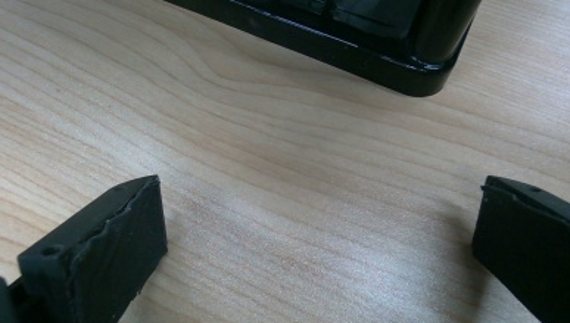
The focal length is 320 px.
Give me the depth of the point at column 218, row 120.
(A) 0.117 meters
(B) 0.057 meters
(C) 0.014 meters
(D) 0.028 meters
Answer: A
Checking: how far is the black stand at column 392, row 42 from my camera right now?
(A) 0.448 meters
(B) 0.116 meters
(C) 0.059 meters
(D) 0.228 meters
Answer: B
Depth to the point at column 489, row 3, please.
(A) 0.274 meters
(B) 0.143 meters
Answer: B
Estimate depth: the point at column 124, row 205.
(A) 0.100 meters
(B) 0.068 meters
(C) 0.047 meters
(D) 0.032 meters
Answer: B
How far is the black stand at column 392, row 42 from the point at column 140, row 236?
(A) 0.042 meters
(B) 0.066 meters
(C) 0.162 meters
(D) 0.104 meters
Answer: D
